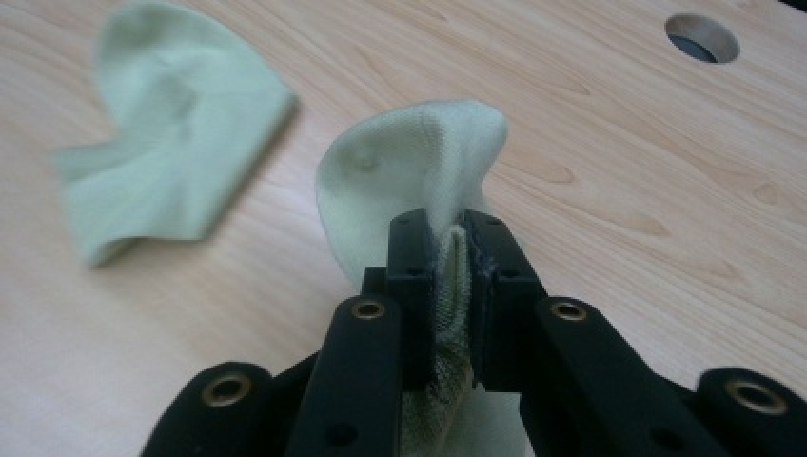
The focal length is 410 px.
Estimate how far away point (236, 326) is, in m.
0.160
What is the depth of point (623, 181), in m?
0.209
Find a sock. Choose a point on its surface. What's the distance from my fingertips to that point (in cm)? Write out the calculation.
Where the fingertips would meet: pixel (435, 260), depth ≈ 11.2 cm
Sock: pixel (196, 99), depth ≈ 19.2 cm
Forward = object depth − fingertip depth = 19.2 − 11.2 = 8.0 cm
Right of the fingertips ≈ -10.5 cm
Down from the fingertips ≈ -6.9 cm
Straight-line distance = √(forward² + right² + down²) = √(8.0² + (-10.5)² + (-6.9)²) = 14.9 cm
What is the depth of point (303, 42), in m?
0.232
